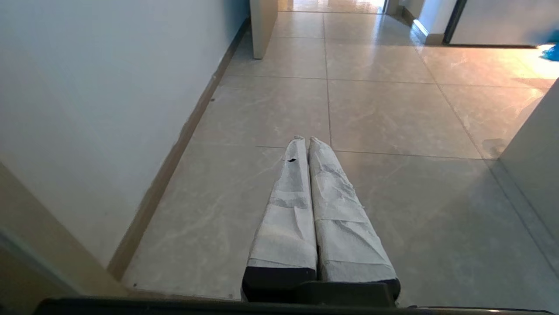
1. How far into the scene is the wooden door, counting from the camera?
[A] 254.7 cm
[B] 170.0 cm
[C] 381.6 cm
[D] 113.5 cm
[B]
